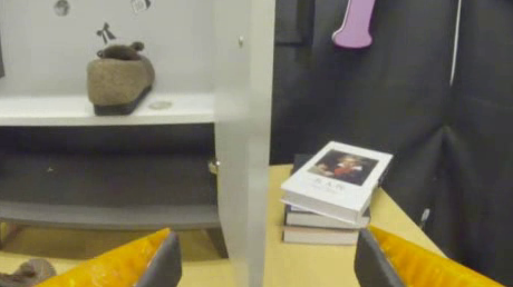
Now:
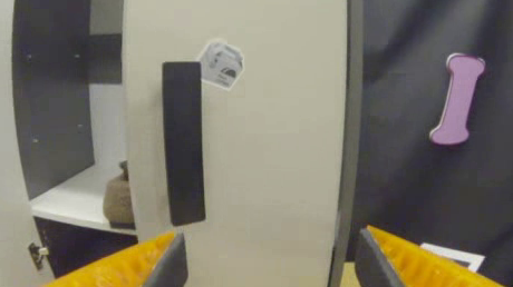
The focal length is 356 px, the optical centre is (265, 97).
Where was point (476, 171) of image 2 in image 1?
[381, 76]
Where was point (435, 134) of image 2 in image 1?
[337, 36]
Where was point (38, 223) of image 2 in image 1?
out of view
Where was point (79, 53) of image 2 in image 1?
out of view
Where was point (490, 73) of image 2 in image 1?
out of view
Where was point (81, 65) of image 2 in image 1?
out of view
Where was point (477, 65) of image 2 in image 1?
out of view
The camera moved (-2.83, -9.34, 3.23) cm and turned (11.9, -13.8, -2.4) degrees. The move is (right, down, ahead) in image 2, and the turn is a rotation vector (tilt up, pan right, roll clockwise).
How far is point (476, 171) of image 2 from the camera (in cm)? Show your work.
Match in image 1: (381, 76)
Lens distortion: too large to triangulate
Depth ~ 92.5 cm
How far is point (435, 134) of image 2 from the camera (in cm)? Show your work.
Match in image 1: (337, 36)
Lens distortion: too large to triangulate
Depth ~ 93.9 cm
